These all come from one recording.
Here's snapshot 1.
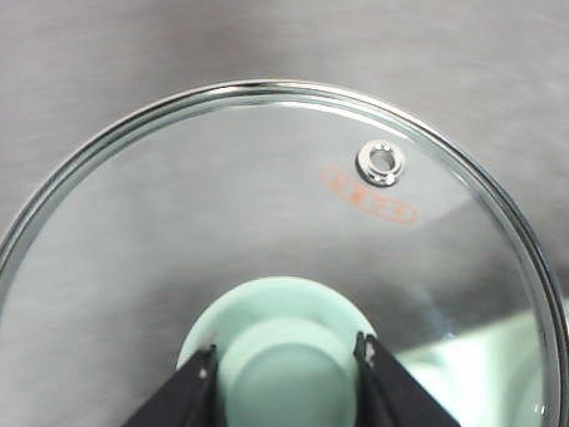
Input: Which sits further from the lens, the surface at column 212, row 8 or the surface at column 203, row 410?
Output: The surface at column 212, row 8.
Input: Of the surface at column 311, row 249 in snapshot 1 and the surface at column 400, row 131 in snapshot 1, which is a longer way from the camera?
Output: Farther: the surface at column 311, row 249 in snapshot 1
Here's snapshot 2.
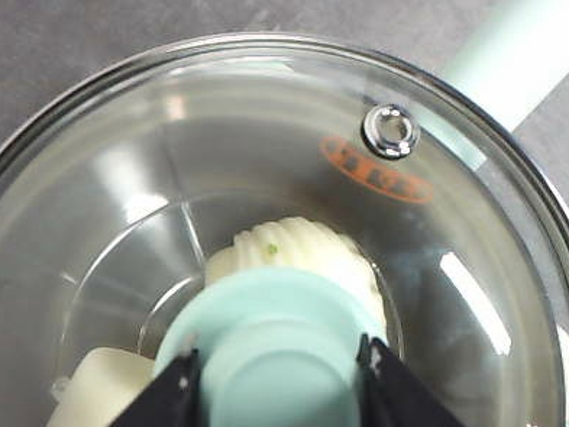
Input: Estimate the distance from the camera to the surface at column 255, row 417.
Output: It's 10.4 centimetres away.
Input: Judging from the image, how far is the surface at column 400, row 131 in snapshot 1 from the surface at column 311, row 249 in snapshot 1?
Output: About 22.0 centimetres.
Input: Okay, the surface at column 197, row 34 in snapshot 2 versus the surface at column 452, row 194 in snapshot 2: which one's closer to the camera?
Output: Going with the surface at column 452, row 194 in snapshot 2.
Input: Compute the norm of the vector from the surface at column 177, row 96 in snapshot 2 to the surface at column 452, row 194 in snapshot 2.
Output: roughly 7.4 centimetres
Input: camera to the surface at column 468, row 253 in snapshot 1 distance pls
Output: Depth: 40.3 centimetres.
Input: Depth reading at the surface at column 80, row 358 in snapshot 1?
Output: 36.0 centimetres or so.
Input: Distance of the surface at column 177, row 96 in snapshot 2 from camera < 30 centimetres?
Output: yes
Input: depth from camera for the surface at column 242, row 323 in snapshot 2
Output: It's about 12.1 centimetres away.
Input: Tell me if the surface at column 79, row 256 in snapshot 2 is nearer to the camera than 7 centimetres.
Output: no
